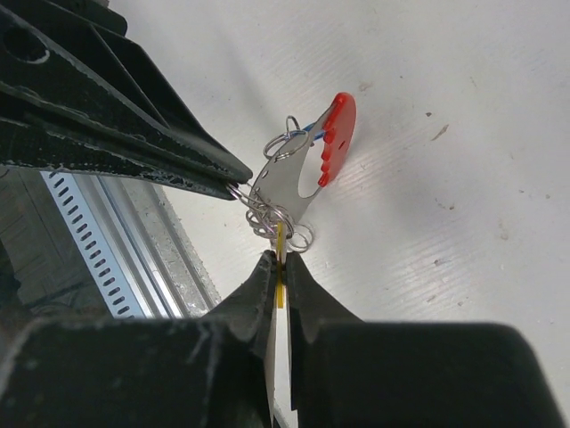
How far is the point at (280, 343) from where the picture was taken? -> Its depth is about 4.1 inches.
How far is the point at (457, 295) from where the picture was taken? -> Its depth is about 10.5 inches.
How far is the point at (181, 185) from where the picture was taken? -> Its depth is about 5.0 inches.
How far is the point at (378, 312) from where the picture was taken? -> Its depth is about 11.2 inches.
How far is the point at (346, 236) from where the picture was taken? -> Its depth is about 11.2 inches.
How far is the point at (158, 31) from where the picture was taken? -> Its depth is about 12.4 inches.
What is the direct line distance between the point at (280, 343) and the point at (158, 31)? -> Best guess: 12.5 inches.
Tell me the distance from the viewpoint to the point at (510, 189). -> Looks like 9.8 inches.
